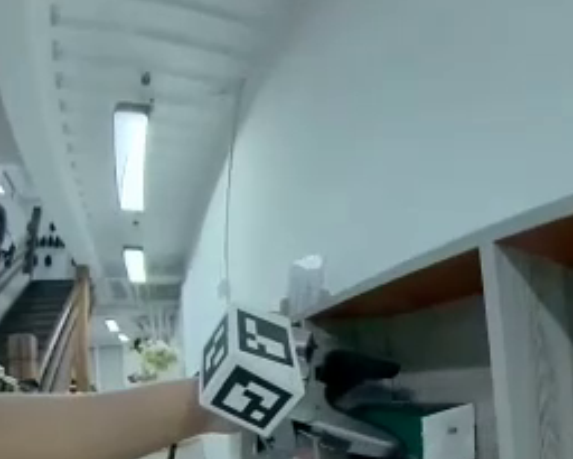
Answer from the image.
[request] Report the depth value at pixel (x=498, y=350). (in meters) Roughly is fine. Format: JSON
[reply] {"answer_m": 0.17}
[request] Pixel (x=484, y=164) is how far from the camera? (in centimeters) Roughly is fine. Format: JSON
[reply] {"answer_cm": 38}
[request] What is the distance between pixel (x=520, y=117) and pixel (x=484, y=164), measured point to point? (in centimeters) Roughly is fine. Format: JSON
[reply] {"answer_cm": 7}
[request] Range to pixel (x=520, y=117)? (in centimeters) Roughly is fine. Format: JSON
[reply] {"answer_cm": 35}
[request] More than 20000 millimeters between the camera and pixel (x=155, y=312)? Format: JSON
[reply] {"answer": false}
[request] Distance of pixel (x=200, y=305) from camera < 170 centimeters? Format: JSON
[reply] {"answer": false}
